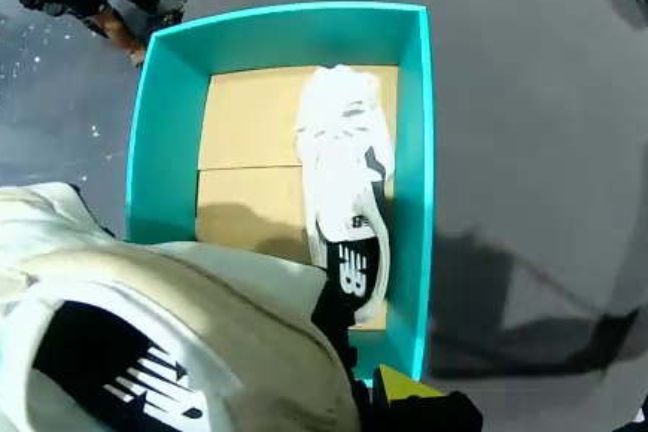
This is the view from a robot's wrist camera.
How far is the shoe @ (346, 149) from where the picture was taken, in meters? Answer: The shoe @ (346, 149) sits about 0.301 meters away.
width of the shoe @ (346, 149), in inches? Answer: The shoe @ (346, 149): about 3.2 inches.
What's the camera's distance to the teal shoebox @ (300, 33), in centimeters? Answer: About 28.4 centimeters from the camera.
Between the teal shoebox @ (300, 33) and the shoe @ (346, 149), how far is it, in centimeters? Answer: It comes to 15.2 centimeters.
